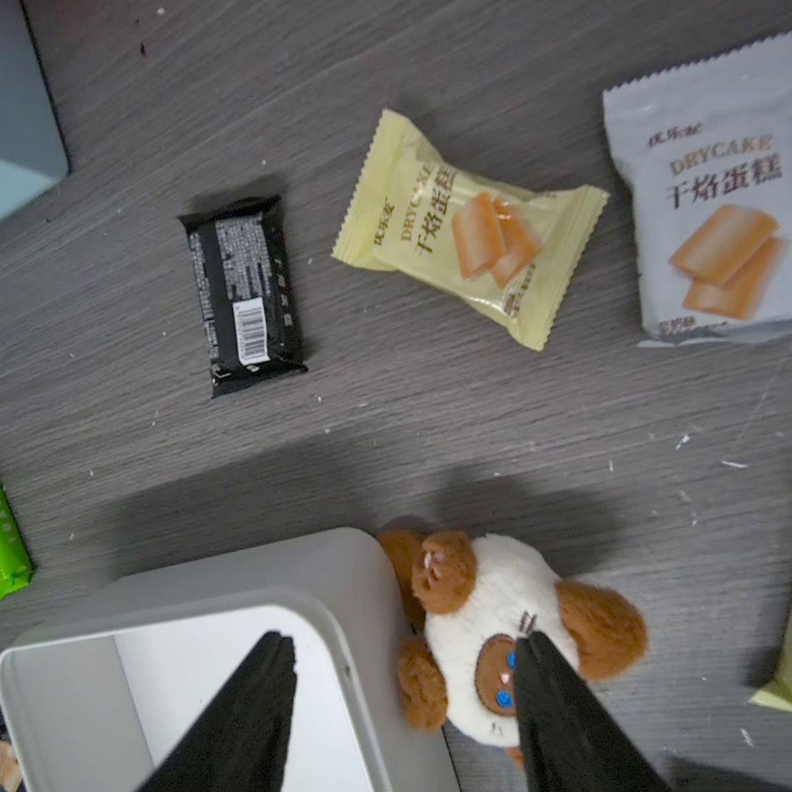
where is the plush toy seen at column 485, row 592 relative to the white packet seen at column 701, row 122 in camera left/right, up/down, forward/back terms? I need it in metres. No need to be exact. 0.07 to the left, 0.15 down, 0.02 forward
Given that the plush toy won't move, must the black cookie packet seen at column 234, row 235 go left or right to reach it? right
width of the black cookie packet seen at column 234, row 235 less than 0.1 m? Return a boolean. True
